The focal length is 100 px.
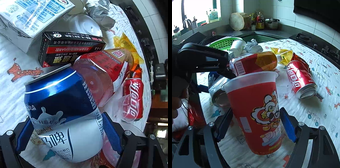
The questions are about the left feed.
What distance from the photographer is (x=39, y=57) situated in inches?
4.41

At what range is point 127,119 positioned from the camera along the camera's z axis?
0.728 feet

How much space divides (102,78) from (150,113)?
1.416m

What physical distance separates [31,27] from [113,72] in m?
0.100

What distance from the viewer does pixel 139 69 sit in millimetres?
260

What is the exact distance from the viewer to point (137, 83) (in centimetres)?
22.8

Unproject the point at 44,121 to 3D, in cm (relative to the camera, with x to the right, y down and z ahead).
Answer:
(-3.4, 3.4, 7.7)

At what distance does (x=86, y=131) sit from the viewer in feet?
0.294

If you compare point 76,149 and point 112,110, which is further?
point 112,110

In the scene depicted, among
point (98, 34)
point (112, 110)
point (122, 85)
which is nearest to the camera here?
point (98, 34)

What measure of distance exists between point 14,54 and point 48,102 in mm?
84

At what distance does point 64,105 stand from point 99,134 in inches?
2.19

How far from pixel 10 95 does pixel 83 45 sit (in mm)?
116

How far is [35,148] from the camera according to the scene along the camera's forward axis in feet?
0.333

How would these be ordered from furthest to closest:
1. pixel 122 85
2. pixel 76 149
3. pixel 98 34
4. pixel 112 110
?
pixel 122 85 → pixel 112 110 → pixel 98 34 → pixel 76 149

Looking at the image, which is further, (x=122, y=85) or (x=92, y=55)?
(x=122, y=85)

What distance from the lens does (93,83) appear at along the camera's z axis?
114 mm

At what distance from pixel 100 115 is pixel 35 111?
70 millimetres

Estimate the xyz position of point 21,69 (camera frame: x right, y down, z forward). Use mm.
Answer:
(-79, -19, 102)

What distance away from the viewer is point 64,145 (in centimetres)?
8.3

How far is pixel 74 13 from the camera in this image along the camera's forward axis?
149 millimetres

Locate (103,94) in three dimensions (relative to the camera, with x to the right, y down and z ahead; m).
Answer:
(0.023, 0.012, 0.114)

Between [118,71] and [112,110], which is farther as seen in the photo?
[112,110]
